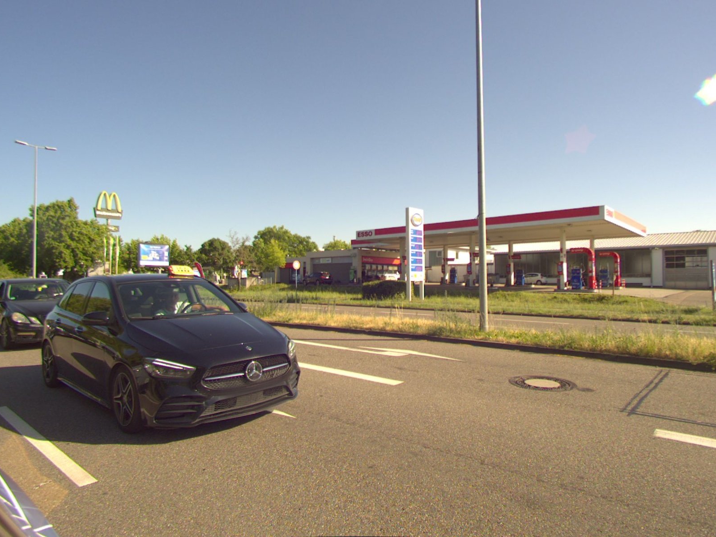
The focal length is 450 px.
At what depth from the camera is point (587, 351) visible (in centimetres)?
778

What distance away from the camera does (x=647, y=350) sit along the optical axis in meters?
7.38

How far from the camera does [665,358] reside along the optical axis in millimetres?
7013

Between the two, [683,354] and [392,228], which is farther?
[392,228]

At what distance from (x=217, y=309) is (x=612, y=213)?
110ft

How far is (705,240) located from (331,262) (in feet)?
136

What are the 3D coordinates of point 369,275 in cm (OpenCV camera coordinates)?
(152, 85, 5688)

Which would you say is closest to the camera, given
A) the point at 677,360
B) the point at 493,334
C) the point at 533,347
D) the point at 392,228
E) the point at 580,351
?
the point at 677,360

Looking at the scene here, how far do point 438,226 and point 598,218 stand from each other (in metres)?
12.9

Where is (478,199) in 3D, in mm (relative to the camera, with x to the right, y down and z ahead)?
(2638, -1455, 9722)

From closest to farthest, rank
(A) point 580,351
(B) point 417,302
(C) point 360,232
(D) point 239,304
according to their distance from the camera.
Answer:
(D) point 239,304, (A) point 580,351, (B) point 417,302, (C) point 360,232

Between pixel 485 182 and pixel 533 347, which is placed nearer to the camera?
pixel 533 347

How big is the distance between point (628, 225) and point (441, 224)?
1499 cm

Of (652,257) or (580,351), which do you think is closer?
(580,351)

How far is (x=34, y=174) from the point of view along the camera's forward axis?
3015cm

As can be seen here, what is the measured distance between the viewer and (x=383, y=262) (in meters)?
58.9

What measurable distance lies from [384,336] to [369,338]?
40 centimetres

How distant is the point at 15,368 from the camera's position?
7479 millimetres

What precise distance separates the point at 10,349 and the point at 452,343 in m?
9.24

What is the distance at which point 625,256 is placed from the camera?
50.2 m

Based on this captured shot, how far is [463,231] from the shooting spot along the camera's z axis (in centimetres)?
3774

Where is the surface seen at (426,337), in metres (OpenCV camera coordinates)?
(1.52, 1.50, 9.92)

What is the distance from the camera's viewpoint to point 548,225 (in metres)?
34.8
